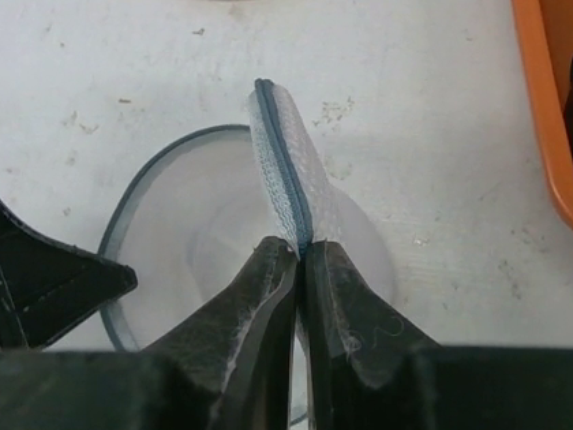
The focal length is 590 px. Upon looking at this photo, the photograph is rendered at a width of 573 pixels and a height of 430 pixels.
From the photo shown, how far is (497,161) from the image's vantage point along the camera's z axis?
444mm

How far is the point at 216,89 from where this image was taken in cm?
51.7

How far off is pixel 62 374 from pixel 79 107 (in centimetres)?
55.3

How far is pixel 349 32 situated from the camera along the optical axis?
49.8 cm

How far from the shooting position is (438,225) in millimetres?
445

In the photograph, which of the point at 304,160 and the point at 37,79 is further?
the point at 37,79

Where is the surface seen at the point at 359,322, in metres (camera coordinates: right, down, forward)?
(0.011, 0.016, 0.090)

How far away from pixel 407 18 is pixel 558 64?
5.05 inches

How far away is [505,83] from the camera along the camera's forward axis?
17.94 inches

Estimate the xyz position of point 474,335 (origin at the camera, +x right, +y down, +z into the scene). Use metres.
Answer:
(0.134, 0.085, 0.422)

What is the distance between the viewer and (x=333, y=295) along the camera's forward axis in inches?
4.04

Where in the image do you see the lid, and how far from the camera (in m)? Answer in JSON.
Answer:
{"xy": [289, 172], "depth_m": 0.148}

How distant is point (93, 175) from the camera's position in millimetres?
527

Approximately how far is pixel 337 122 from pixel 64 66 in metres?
0.272

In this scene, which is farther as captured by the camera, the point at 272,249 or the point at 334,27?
the point at 334,27

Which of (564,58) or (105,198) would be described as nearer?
(564,58)

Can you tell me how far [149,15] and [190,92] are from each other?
95 mm

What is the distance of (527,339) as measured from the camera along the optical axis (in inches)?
16.25
